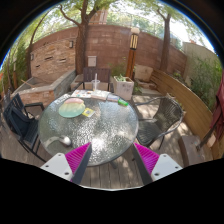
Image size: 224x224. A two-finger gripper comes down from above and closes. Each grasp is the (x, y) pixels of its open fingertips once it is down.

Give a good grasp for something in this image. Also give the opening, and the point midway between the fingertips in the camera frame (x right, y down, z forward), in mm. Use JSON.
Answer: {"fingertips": [[59, 144], [72, 138]], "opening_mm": 88, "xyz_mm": [-264, 168, 422]}

